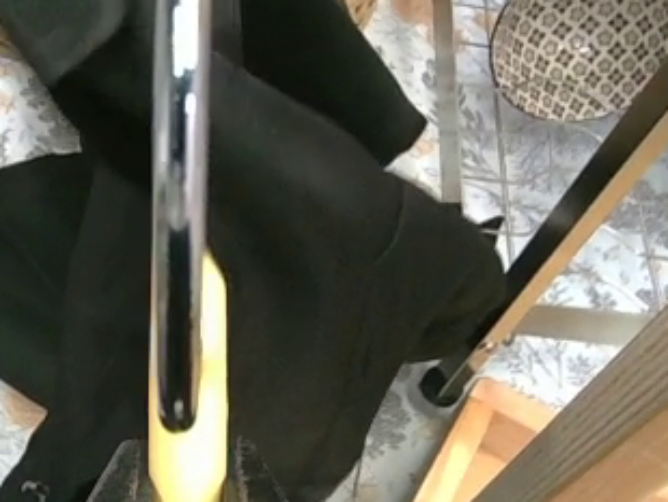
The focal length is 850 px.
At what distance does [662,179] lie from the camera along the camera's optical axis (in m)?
0.61

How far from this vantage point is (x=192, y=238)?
0.12m

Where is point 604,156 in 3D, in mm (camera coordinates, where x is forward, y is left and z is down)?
(336, -98, -34)

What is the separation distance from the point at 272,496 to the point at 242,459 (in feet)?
0.05

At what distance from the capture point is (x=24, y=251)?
1.593 ft

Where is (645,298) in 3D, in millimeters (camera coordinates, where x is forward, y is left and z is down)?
(559, -190, 31)

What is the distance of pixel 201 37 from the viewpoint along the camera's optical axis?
123 mm

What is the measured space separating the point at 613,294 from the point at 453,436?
18.2 cm

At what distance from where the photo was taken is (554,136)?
2.040 feet

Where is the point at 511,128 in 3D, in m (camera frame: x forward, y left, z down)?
(0.622, -0.119, -0.082)

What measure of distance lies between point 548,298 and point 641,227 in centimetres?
9.1

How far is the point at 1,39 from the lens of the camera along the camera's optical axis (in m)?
0.58

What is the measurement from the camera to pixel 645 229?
58.9cm

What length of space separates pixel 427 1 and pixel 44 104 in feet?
0.98

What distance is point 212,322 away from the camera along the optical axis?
0.13 m

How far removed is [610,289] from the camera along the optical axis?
55.9cm

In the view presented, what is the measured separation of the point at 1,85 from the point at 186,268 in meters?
0.52

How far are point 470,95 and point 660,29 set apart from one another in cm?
12.2
